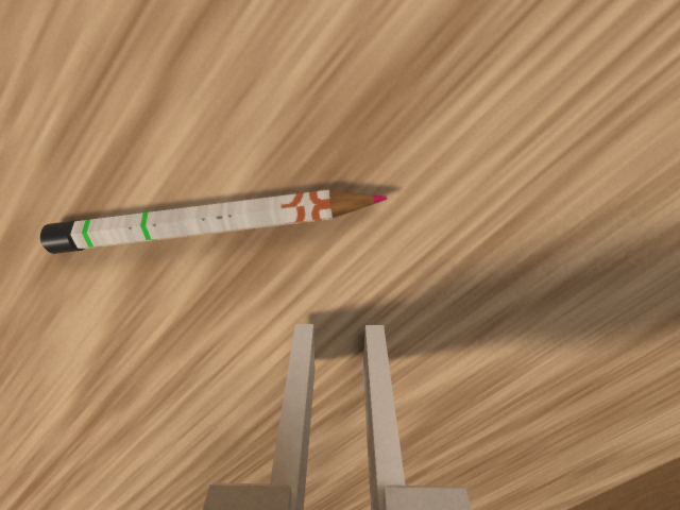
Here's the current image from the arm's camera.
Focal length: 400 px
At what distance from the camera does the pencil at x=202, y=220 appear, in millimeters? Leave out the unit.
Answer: 102
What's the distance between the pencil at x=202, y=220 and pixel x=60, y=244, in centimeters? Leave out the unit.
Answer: 3.9
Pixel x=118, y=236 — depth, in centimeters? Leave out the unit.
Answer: 10.4
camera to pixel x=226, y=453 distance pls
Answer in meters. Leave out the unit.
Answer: 0.162
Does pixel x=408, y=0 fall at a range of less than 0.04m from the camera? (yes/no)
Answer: No.
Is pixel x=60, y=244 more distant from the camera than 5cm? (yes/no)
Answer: Yes.
